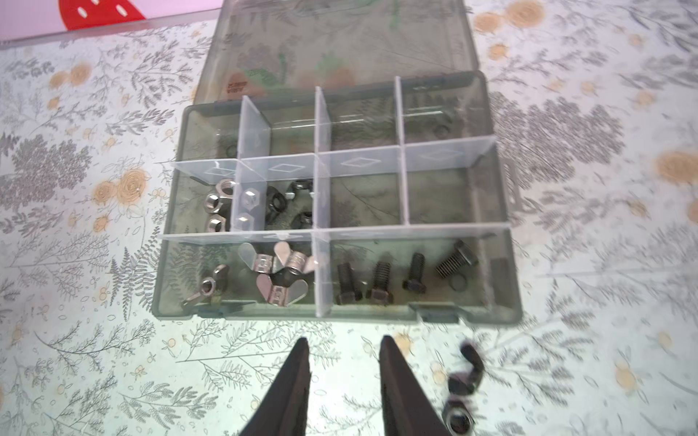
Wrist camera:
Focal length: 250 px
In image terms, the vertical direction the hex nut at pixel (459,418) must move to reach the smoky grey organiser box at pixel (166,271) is up.
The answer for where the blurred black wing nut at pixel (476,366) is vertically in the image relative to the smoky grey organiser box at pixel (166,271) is down.
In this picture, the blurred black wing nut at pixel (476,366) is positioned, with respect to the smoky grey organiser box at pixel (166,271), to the right.
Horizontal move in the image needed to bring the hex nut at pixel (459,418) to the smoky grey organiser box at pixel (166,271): left.
